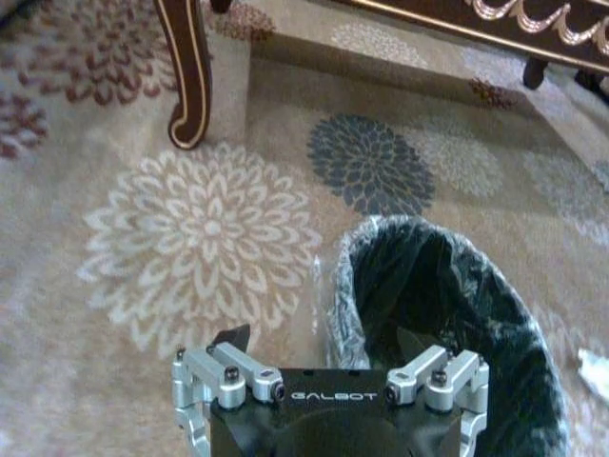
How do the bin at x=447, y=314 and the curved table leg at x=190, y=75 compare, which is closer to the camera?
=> bin
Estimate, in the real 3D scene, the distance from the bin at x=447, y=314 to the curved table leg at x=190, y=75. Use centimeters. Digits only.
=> 58.2
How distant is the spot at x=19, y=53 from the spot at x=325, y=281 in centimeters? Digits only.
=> 95.9
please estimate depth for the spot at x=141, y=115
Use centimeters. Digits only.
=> 75.7
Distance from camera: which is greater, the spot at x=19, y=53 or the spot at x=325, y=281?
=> spot at x=19, y=53
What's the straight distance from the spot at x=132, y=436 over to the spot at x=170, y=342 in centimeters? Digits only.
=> 10.8
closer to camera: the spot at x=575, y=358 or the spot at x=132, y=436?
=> spot at x=132, y=436
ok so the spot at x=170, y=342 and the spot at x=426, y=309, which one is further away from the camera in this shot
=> spot at x=170, y=342
